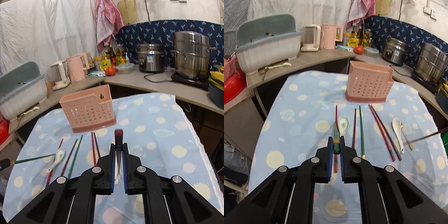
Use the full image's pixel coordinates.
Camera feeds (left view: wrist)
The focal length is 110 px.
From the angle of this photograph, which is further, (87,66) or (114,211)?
(87,66)

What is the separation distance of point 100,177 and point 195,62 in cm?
77.9

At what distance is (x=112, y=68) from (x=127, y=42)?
21.67 inches

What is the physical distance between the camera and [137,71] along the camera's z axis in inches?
41.34

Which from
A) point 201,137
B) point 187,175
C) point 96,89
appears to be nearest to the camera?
point 187,175

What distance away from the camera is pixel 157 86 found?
65.9cm

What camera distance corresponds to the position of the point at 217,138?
0.533 meters

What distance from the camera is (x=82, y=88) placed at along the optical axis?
773mm

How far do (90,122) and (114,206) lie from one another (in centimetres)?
30.9

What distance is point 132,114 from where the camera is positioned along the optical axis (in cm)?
48.2

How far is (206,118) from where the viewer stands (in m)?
0.535

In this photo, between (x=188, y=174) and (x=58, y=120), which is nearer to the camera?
(x=188, y=174)

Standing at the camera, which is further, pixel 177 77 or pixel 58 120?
pixel 177 77

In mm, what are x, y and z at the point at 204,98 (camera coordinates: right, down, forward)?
(508, -89, 485)

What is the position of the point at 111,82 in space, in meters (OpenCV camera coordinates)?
(-0.009, -0.223, 0.856)

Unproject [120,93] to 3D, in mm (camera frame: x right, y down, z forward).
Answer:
(76, -167, 1023)

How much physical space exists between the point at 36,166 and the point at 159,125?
494mm

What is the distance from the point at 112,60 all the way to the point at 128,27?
482 millimetres

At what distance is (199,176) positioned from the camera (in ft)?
0.638

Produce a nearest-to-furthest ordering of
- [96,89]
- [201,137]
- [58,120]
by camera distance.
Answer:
[96,89] < [58,120] < [201,137]

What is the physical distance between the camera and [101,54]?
4.150ft

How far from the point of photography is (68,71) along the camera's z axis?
36.17 inches

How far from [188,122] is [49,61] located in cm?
111.5
